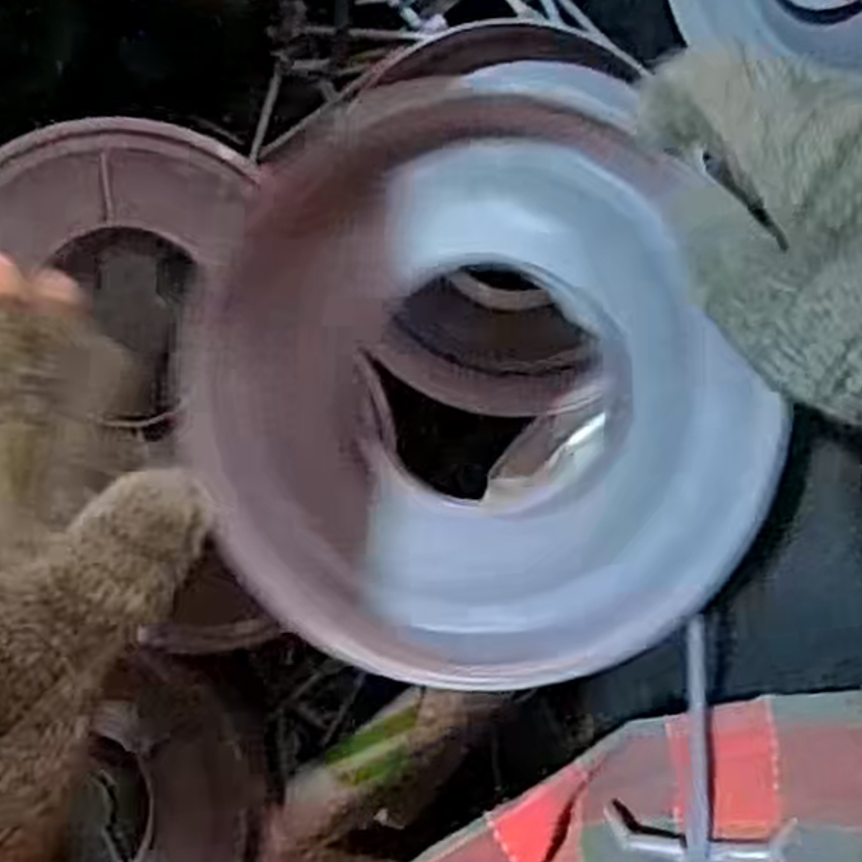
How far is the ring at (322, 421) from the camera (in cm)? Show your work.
Edges: (179, 417), (792, 417)
Actual size ≈ 17.7 cm
Size in pixels = 792 - 179 = 613 px
Focal length ≈ 1090 px
Depth = focal length × actual size / size in pixels = 1090 × 17.7 / 613 = 31.5 cm
